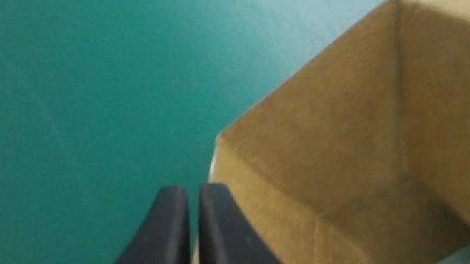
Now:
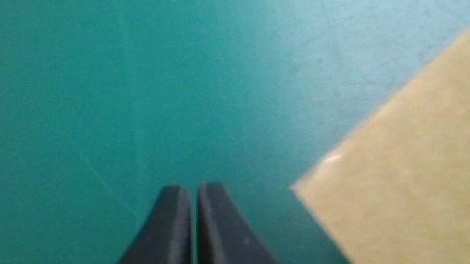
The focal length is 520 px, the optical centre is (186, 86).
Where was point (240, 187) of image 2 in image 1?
out of view
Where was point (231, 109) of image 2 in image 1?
hidden
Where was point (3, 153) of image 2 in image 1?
out of view
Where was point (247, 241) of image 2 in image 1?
on the gripper
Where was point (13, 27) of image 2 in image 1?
out of view
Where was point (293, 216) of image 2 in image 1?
out of view
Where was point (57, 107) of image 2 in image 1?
out of view
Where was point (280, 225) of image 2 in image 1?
out of view
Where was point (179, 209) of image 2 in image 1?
on the gripper
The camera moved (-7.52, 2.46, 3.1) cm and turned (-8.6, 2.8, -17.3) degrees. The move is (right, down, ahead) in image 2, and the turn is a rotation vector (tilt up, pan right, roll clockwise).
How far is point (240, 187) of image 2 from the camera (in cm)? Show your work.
In image 1: out of view, so can't triangulate
Estimated depth ≈ 35.2 cm
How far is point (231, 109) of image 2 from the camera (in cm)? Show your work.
In image 1: hidden, so can't triangulate
Estimated depth ≈ 37.0 cm
